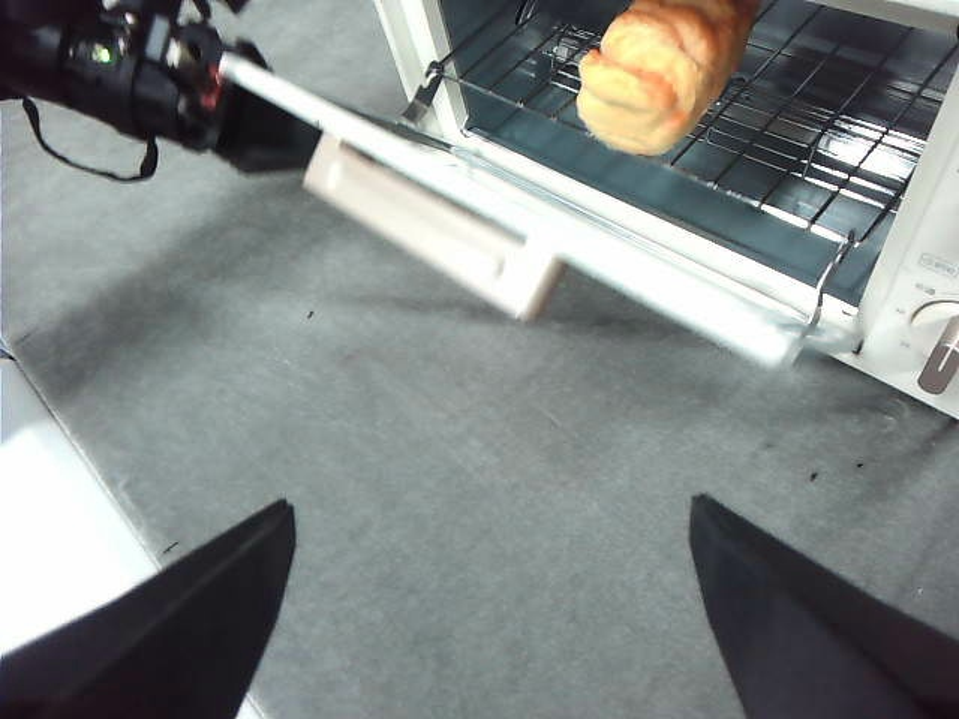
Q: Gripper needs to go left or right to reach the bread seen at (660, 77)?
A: right
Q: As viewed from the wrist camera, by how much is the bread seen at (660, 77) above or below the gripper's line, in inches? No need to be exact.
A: 3 in up
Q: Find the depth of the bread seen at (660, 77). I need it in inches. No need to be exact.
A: approx. 12 in
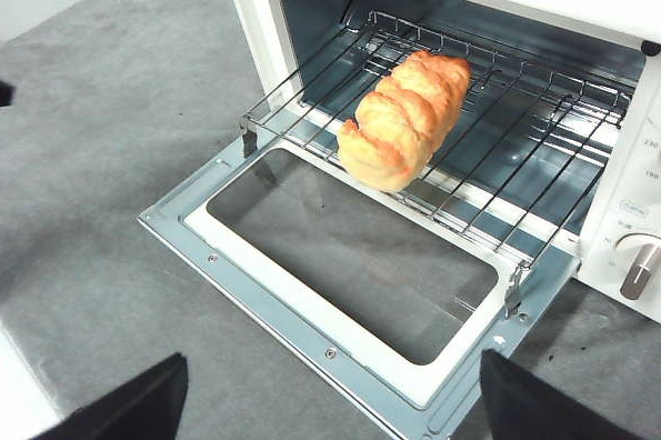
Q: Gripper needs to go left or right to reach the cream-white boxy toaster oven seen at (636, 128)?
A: right
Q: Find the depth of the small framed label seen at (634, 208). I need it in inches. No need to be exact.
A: approx. 10 in
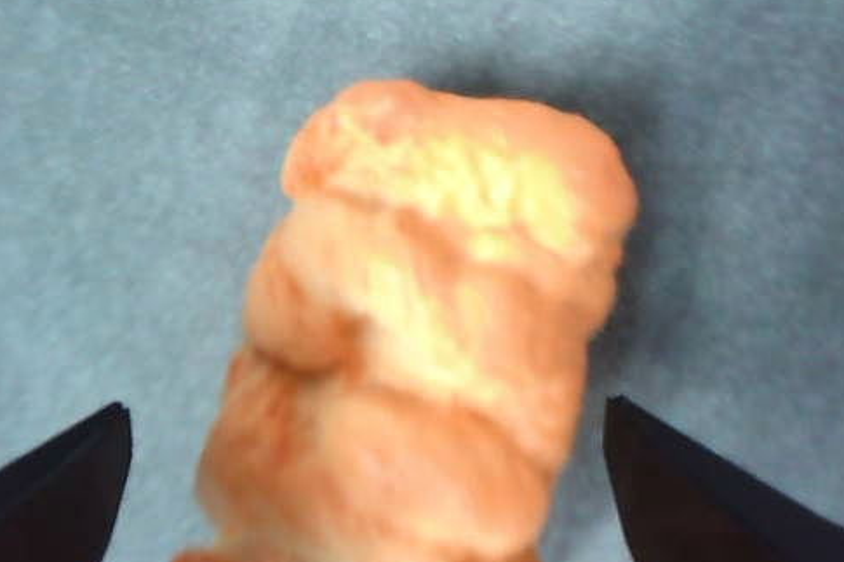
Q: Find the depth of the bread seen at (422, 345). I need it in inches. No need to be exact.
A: approx. 4 in
